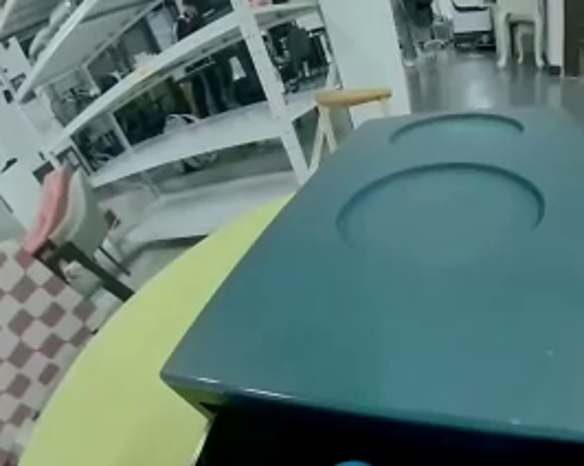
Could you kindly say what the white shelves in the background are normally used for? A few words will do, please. Storing or displaying items
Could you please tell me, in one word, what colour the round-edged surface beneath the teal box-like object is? Yellow
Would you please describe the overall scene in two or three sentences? A teal, box-like object with two circular recesses on top sits on a yellow surface with a curved edge. Behind it are white shelves, a wooden-topped stool and a chair with pink fabric draped over it, near a checkered cloth. The background looks like a large indoor workspace with a shiny grey floor.
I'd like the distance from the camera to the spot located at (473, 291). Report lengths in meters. approximately 0.08 meters
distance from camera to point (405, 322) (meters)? approximately 0.08 meters
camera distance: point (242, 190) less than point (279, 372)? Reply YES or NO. NO
